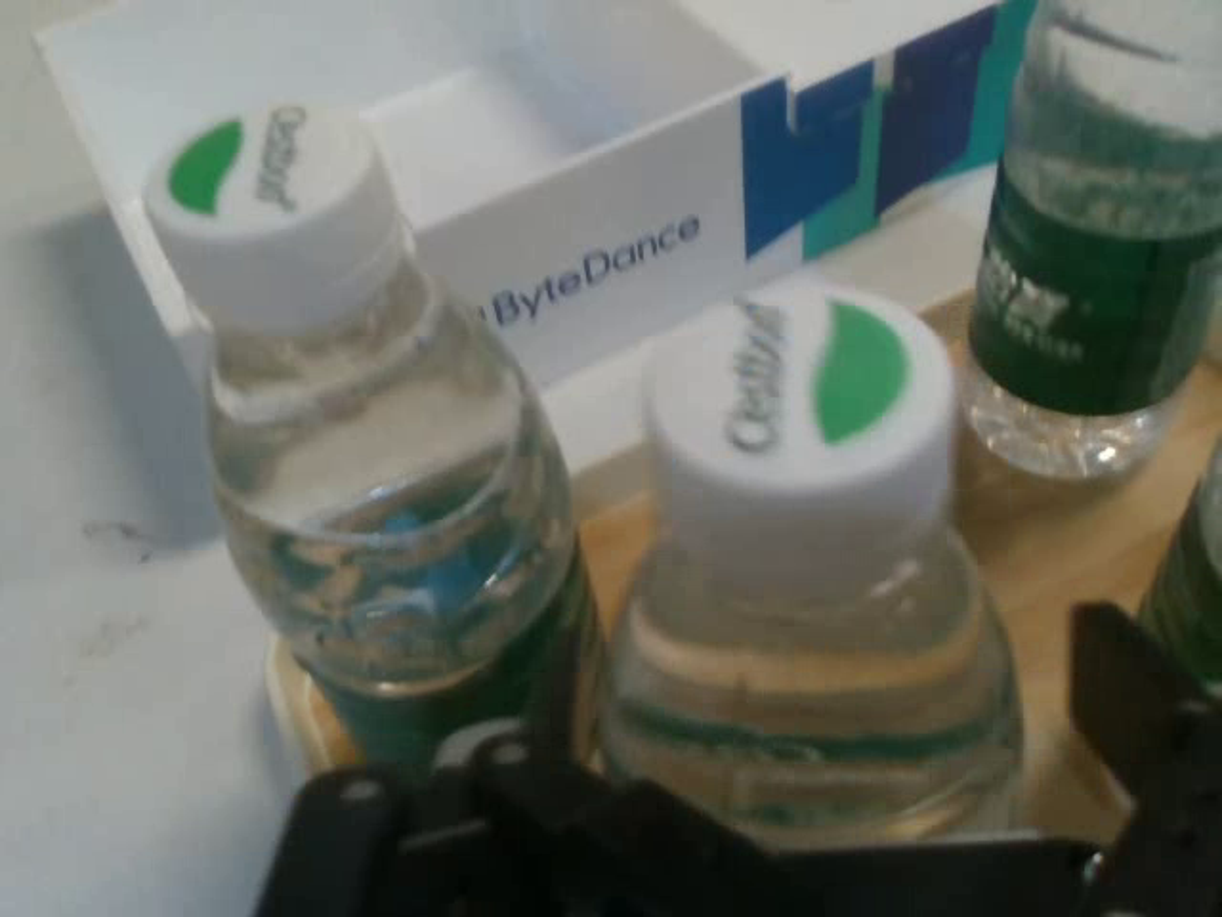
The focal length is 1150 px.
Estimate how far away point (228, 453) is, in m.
0.182
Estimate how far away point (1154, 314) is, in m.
0.279
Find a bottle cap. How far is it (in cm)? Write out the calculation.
Location: (273, 214)
Edges: (173, 268), (386, 172)
Size in pixels = √((386 - 173)² + (268 - 172)²) = 234 px
Actual size ≈ 3.1 cm
Depth = focal length × actual size / size in pixels = 1150 × 3.1 / 234 = 15.2 cm
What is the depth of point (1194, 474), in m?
0.334
